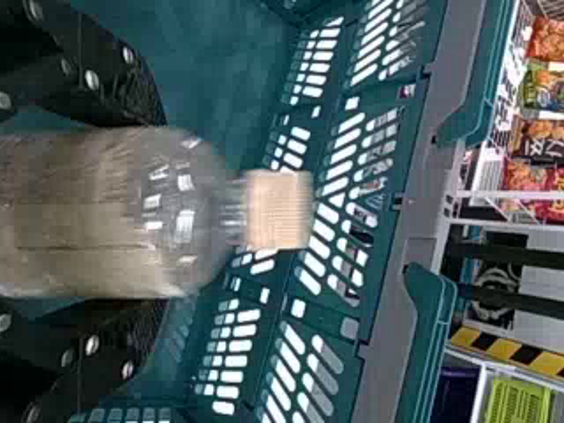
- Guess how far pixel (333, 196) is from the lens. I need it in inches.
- Looks like 12 in.
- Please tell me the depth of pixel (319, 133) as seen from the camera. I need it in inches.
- Looks like 13 in.
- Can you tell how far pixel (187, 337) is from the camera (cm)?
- I'd say 37 cm.
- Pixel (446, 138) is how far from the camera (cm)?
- The depth is 23 cm.
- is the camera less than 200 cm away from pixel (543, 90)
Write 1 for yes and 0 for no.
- 1
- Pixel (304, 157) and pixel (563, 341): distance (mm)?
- Roughly 1791 mm in a straight line.
